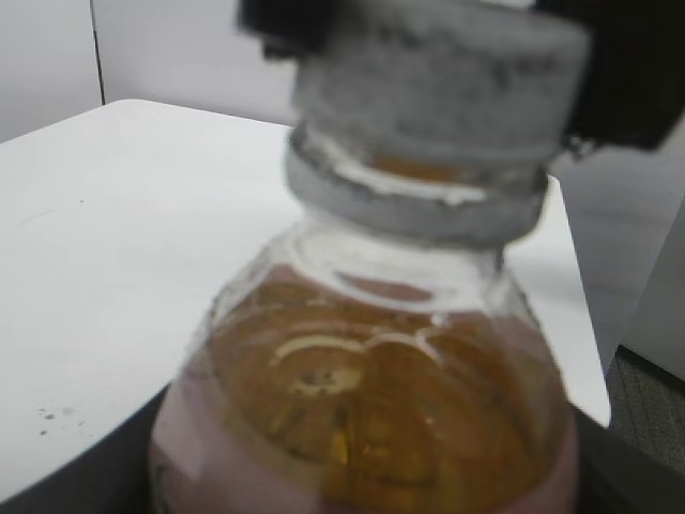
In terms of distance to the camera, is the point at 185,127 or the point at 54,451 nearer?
the point at 54,451

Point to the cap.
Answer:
(439, 75)

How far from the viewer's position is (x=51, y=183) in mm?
467

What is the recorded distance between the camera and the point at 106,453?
0.235ft

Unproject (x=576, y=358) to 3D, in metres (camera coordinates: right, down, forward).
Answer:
(0.140, 0.071, 0.317)

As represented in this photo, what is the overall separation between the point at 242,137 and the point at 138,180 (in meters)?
0.17

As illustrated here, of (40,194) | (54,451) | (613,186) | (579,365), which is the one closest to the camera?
(54,451)

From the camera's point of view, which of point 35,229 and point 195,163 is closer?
point 35,229

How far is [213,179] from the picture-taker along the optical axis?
0.51m

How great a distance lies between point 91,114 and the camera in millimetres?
648

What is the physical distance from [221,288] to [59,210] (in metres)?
0.17

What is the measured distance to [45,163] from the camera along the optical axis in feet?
1.66

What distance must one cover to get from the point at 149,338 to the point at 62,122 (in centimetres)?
42.0

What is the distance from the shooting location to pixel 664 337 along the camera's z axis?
1.21 meters

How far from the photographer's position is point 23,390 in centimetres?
25.4

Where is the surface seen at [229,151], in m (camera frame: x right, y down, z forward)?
(-0.125, -0.098, 0.583)

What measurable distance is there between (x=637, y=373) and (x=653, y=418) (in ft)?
0.50

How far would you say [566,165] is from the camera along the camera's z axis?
0.61m
